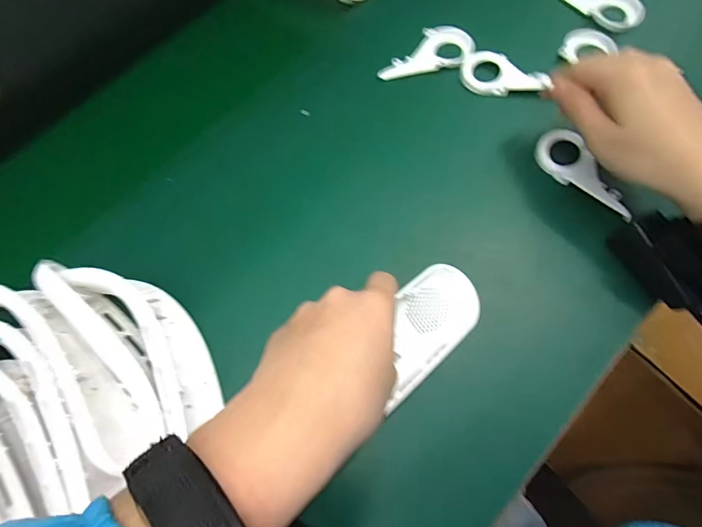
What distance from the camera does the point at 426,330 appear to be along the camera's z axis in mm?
288

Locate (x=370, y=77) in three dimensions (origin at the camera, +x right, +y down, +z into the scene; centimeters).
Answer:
(1.9, -18.1, 37.9)

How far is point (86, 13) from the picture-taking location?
123.5 cm

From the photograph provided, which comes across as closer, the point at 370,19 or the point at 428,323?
the point at 428,323

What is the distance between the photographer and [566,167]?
1.097ft

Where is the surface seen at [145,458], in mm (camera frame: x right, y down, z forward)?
(-75, 71, 142)

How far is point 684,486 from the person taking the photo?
453mm

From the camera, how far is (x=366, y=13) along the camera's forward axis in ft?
1.34

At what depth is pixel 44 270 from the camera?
0.28 m

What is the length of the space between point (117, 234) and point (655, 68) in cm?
42.9

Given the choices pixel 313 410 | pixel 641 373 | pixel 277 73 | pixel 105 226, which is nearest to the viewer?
pixel 313 410

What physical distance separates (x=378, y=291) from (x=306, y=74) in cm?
26.6

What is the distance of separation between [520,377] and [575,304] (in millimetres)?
73

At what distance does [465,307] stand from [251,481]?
0.20 metres

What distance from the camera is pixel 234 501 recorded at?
135mm

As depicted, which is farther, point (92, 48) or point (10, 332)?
point (92, 48)

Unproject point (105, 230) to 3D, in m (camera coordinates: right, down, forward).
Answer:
(-0.219, -0.030, 0.346)

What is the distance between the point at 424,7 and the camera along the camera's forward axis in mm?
409

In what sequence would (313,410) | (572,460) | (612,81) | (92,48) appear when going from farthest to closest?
(92,48) > (572,460) > (612,81) > (313,410)

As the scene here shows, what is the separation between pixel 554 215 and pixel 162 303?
1.099 feet

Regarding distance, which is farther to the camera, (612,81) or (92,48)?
(92,48)

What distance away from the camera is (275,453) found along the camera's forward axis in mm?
148

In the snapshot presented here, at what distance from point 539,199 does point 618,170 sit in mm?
76
